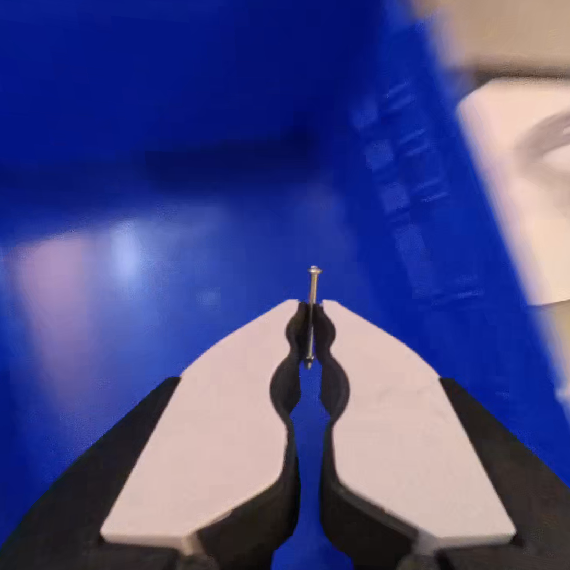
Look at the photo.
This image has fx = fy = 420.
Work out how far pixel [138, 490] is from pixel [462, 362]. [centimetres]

17

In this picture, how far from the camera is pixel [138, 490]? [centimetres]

7

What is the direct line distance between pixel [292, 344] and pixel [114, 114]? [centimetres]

17

